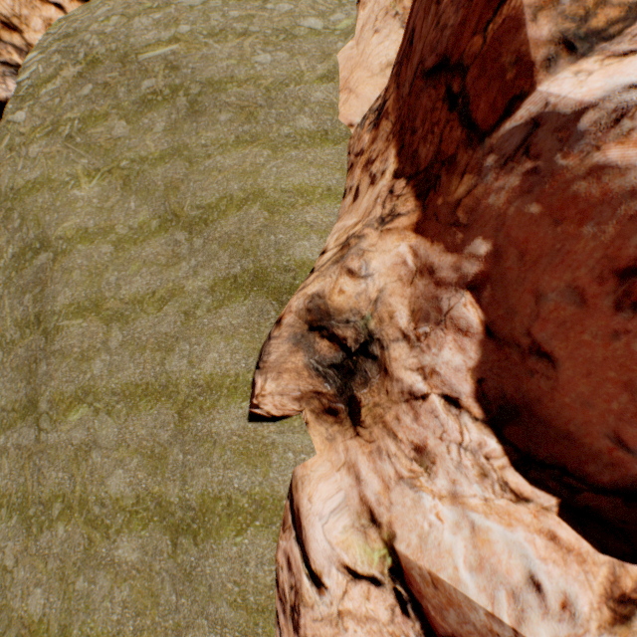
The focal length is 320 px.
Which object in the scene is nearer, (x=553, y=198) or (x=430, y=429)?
(x=553, y=198)

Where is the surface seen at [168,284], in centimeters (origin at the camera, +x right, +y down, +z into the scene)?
(-508, -116, 1080)

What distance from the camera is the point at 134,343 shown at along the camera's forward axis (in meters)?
10.4

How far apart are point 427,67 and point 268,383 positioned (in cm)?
745

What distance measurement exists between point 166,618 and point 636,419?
10.0 meters

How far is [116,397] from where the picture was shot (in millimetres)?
10008

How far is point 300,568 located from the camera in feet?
20.4

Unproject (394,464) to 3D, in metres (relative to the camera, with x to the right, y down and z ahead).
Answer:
(1.43, 2.73, 5.97)

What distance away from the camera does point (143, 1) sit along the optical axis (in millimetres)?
16375

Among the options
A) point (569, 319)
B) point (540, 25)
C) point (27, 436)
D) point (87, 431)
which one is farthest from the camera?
point (27, 436)

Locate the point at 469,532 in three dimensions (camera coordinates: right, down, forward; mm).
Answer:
(2112, 3004, 4461)

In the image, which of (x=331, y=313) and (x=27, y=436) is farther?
(x=27, y=436)

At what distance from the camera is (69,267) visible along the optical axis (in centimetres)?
1219

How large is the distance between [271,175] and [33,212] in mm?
10866

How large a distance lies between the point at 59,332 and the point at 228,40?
1406cm

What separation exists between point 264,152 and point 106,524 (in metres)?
12.7

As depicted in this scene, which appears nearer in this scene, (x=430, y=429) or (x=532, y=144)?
(x=532, y=144)

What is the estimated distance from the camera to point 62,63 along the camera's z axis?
15.8m

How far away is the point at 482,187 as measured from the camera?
4.94 m

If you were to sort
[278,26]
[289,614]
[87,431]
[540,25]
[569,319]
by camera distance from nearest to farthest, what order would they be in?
1. [569,319]
2. [540,25]
3. [289,614]
4. [87,431]
5. [278,26]

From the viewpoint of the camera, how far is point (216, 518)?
7.61 meters

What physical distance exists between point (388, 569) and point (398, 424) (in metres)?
2.37

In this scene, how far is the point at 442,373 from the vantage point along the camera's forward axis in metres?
5.43
